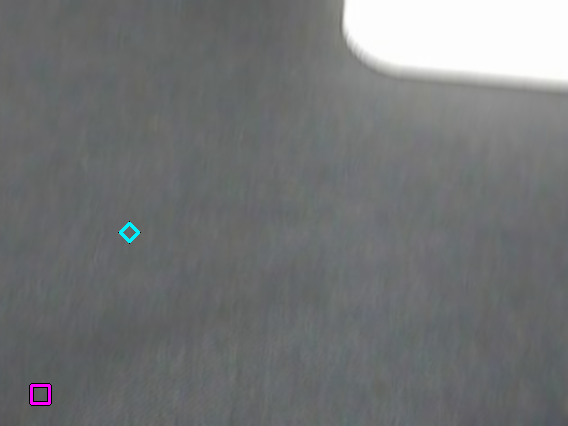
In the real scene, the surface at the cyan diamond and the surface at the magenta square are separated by 0.09 m, point to point.
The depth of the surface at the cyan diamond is 0.41 m.
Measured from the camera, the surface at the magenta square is 0.36 m away.
